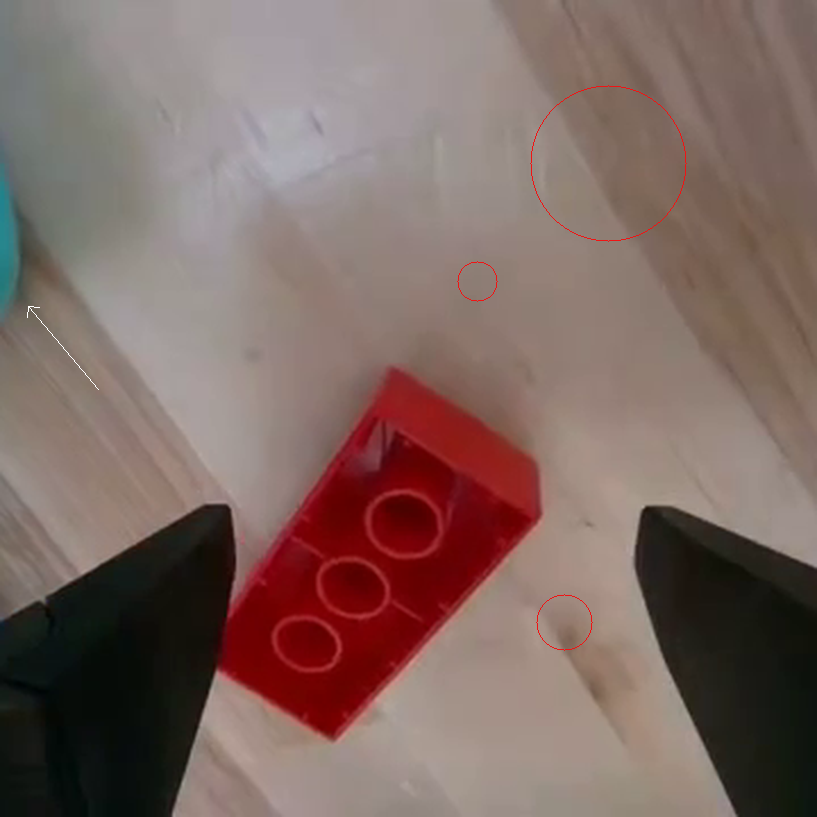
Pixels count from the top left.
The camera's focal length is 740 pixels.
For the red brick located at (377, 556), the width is 3.1 cm.
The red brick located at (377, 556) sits 12.5 cm from the camera.
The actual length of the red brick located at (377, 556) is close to 6.4 cm.
